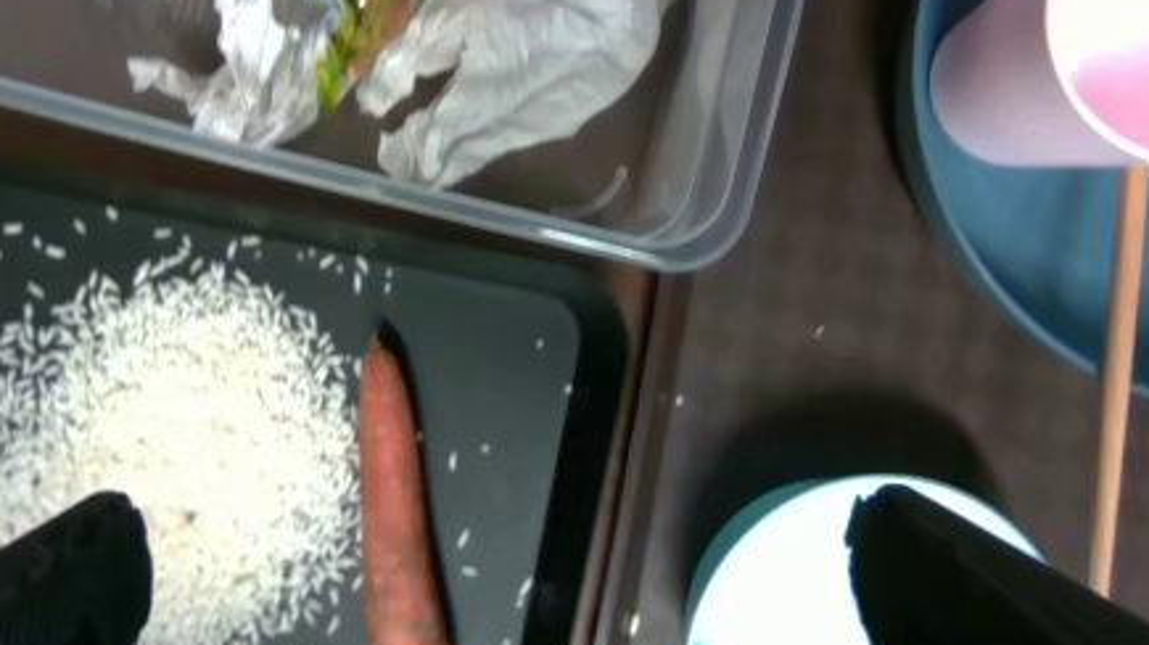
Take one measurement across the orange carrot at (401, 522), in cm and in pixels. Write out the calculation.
True size ≈ 2.1 cm
Endpoints: (361, 526), (427, 520)
Size in pixels = √((427 − 361)² + (526 − 520)²) = 66 px
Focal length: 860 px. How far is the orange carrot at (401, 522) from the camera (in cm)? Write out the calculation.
Distance from the camera = focal length × true size ÷ size in pixels = 860 × 2.1 ÷ 66 = 27.4 cm
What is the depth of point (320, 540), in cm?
29.6
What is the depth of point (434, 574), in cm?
29.6
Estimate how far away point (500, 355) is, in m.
0.302
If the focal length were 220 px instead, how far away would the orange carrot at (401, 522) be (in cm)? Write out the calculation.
Distance from the camera = focal length × true size ÷ size in pixels = 220 × 2.1 ÷ 66 = 7.0 cm
